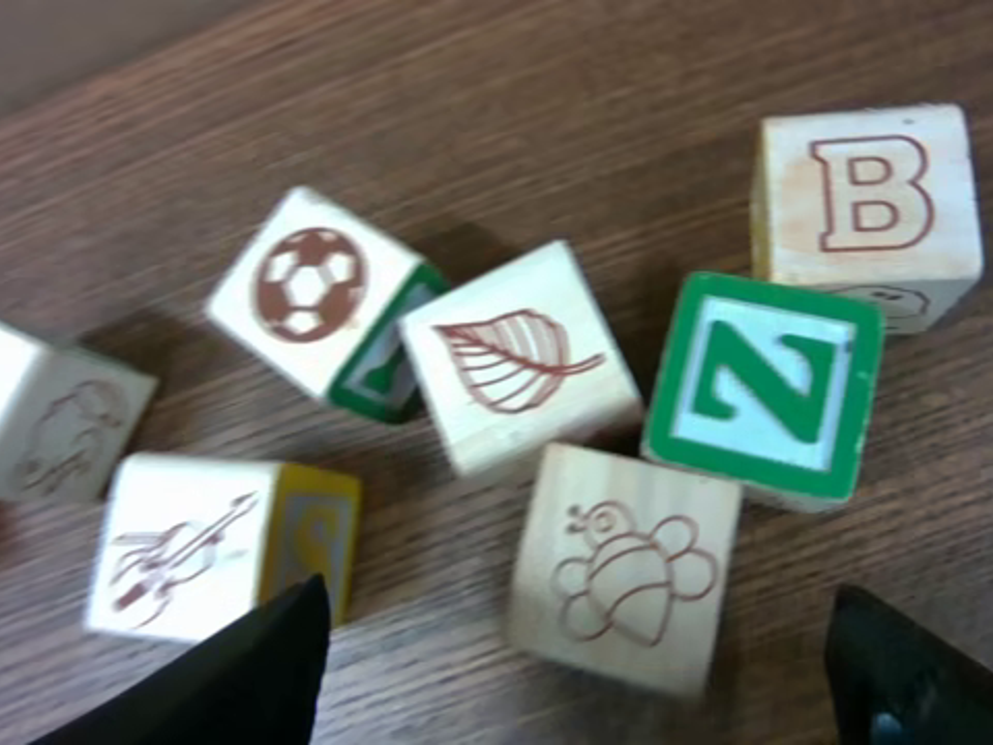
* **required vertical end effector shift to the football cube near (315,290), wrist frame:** 0.033 meters up
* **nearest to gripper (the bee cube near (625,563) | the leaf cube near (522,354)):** the bee cube
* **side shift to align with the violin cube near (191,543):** 0.066 meters left
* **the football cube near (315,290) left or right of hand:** left
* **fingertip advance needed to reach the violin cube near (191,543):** 0.019 meters
